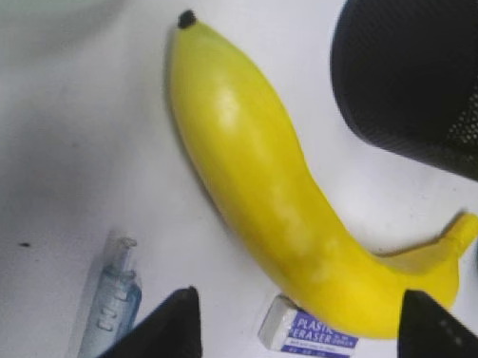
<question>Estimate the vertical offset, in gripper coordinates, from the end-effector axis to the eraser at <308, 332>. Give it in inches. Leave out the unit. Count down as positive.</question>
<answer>+2.3</answer>
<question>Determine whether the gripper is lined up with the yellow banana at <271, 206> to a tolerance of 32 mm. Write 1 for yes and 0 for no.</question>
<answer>1</answer>
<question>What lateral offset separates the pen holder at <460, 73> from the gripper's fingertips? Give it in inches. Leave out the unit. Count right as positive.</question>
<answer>+1.7</answer>
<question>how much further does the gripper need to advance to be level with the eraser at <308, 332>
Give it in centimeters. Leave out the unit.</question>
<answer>7.2</answer>
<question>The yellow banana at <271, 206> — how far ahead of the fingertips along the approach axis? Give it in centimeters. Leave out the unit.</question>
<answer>4.0</answer>
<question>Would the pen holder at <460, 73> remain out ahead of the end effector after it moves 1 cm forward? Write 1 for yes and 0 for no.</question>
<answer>1</answer>
